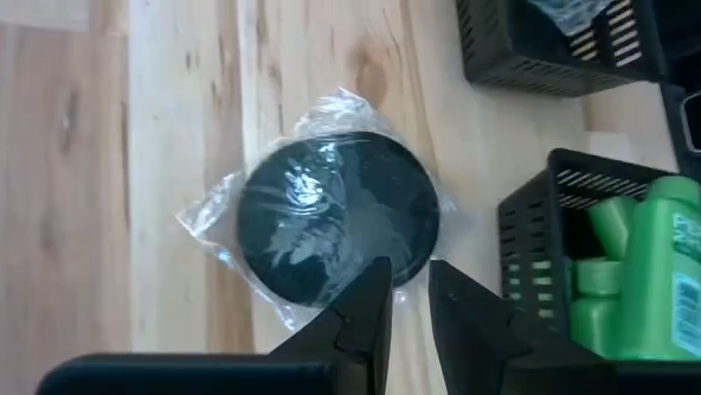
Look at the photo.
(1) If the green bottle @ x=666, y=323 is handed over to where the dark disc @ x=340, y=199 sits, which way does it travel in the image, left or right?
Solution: left
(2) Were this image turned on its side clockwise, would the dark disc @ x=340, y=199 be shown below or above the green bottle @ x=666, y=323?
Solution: above
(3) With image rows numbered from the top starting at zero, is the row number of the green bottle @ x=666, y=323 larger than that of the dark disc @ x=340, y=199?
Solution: yes
